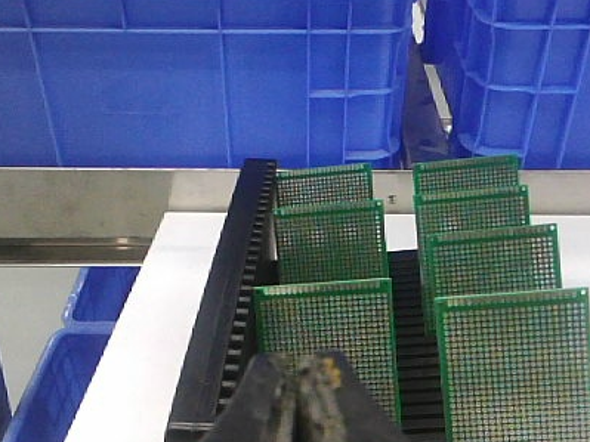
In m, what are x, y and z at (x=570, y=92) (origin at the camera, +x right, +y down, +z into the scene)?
(0.207, -0.097, 0.551)

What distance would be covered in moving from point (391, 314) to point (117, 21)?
32.7 cm

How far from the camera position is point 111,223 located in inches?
24.16

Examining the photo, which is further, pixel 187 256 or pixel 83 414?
pixel 187 256

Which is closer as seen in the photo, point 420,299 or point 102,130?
point 420,299

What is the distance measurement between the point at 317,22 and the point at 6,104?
0.248 m

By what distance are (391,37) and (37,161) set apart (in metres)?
0.299

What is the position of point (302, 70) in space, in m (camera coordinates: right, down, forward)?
(0.006, -0.113, 0.546)

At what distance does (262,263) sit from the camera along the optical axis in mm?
354

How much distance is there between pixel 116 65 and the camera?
54.6cm

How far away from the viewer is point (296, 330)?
315 millimetres

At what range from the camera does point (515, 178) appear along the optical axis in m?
0.419

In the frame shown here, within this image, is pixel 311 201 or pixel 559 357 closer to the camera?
pixel 559 357

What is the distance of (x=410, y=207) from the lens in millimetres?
602

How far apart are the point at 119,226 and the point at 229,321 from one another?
1.138 ft

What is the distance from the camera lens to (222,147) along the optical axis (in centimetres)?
58.5

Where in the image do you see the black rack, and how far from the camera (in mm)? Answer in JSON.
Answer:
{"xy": [226, 299], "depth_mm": 309}

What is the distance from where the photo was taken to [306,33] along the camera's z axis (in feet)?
1.728
